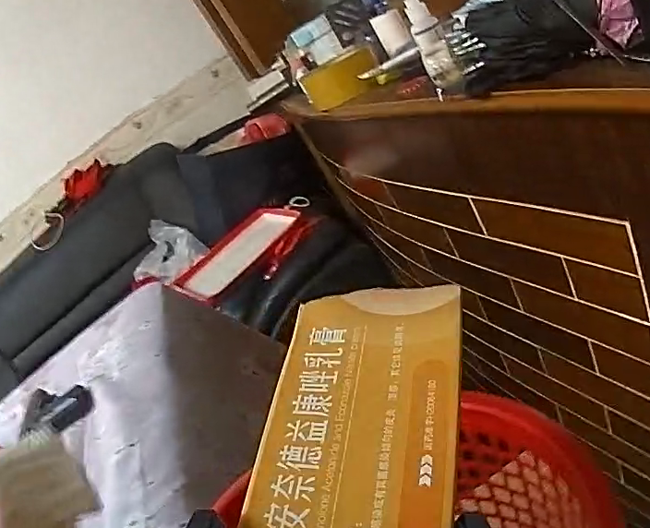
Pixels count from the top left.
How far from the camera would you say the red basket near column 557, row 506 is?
about 19.4 centimetres
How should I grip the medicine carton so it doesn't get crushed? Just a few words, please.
Gently, by its opposite sides
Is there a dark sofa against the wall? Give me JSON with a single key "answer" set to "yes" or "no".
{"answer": "yes"}
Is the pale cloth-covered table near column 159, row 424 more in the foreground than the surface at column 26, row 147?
yes
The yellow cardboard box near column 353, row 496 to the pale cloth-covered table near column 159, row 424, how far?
about 37.5 centimetres
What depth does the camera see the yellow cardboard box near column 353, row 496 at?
about 11.1 centimetres
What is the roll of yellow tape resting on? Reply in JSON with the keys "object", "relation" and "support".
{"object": "roll of yellow tape", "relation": "on", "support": "brown wooden counter"}
